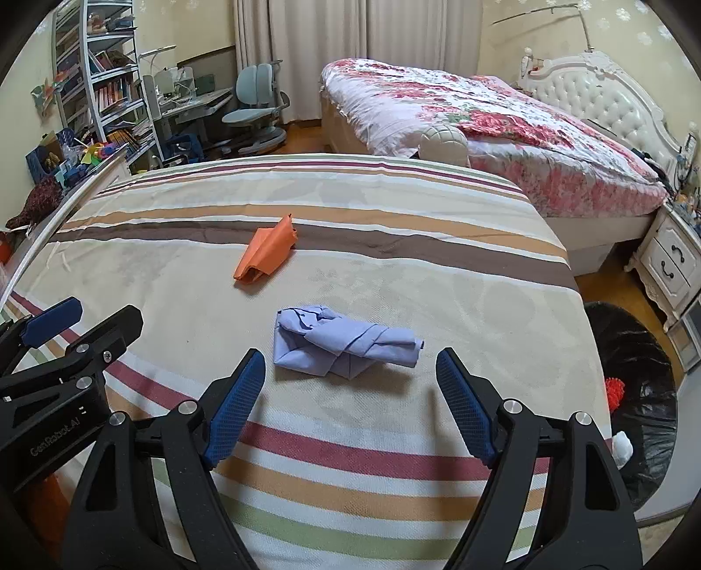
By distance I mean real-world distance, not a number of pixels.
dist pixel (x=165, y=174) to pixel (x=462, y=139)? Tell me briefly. Around 50.4 cm, point to point.
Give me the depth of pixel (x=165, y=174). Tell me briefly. About 34.2 cm.
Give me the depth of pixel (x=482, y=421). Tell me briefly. It's 6.8 cm away.
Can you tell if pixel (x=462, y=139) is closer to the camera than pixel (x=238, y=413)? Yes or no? No
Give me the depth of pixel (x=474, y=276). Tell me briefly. The camera is 17.5 cm from pixel (x=474, y=276).
